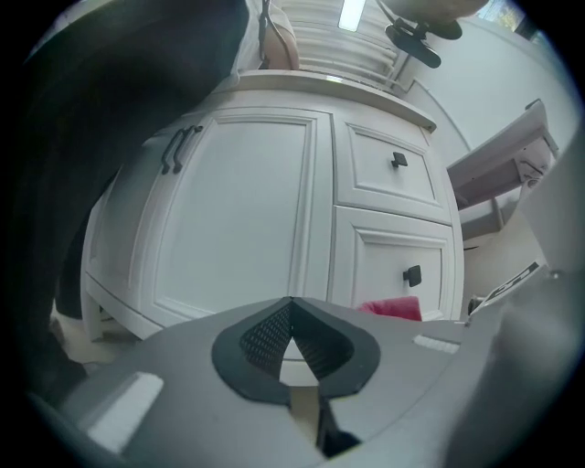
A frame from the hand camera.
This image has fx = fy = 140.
depth reading for the spot at pixel x=307, y=219 - 7.4 inches
depth margin the spot at pixel x=180, y=128 over the spot at pixel x=186, y=224 - 1.5 inches
Euclidean the spot at pixel x=186, y=224–the spot at pixel x=176, y=223 - 0.8 inches
the spot at pixel x=317, y=146 z distance from camera - 8.6 inches
